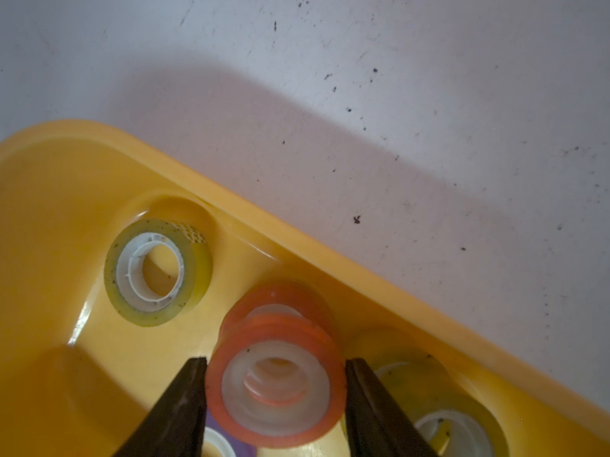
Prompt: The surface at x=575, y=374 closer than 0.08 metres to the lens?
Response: no

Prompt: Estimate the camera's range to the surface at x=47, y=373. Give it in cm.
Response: 13.5 centimetres from the camera.

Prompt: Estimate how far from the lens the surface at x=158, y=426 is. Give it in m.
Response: It's about 0.062 metres away.

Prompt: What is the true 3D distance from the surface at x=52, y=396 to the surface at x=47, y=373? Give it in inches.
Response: That's roughly 0.5 inches.

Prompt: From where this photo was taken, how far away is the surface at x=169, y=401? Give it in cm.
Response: The camera is 7.0 centimetres from the surface at x=169, y=401.

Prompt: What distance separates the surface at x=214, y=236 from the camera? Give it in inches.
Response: Roughly 5.3 inches.

